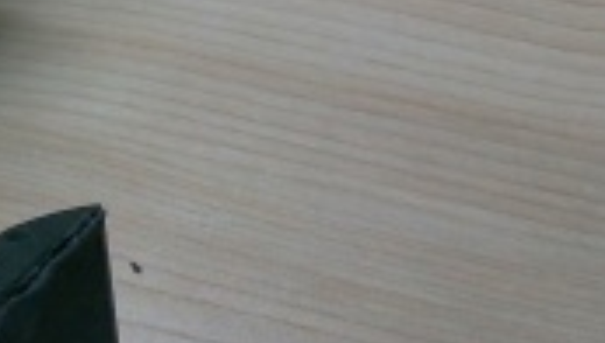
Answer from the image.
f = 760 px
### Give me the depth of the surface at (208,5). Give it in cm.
Somewhere near 21.1 cm.

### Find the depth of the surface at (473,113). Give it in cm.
17.6 cm, roughly.

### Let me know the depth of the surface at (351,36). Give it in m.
Somewhere near 0.197 m.

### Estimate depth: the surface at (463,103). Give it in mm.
178 mm or so.

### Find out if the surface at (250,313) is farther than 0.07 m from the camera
yes

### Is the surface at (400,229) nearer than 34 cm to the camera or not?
yes

